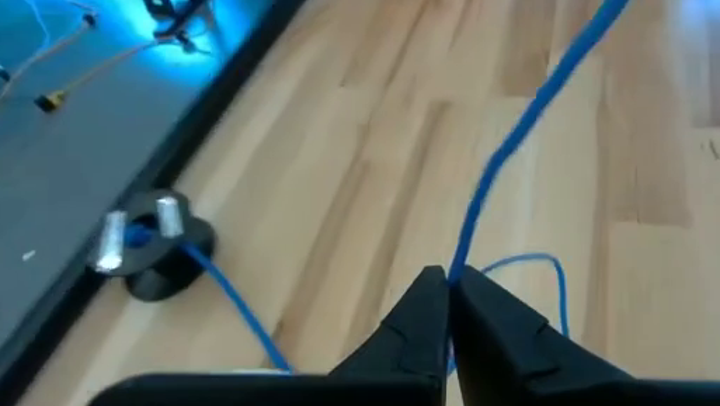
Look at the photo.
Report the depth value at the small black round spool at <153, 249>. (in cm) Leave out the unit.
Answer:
28.8
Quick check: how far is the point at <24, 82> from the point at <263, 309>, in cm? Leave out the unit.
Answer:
317.7
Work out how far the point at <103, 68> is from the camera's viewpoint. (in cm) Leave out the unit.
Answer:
260.5
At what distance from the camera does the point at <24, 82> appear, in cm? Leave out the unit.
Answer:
274.4
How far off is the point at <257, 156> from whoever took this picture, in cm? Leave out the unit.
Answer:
37.5
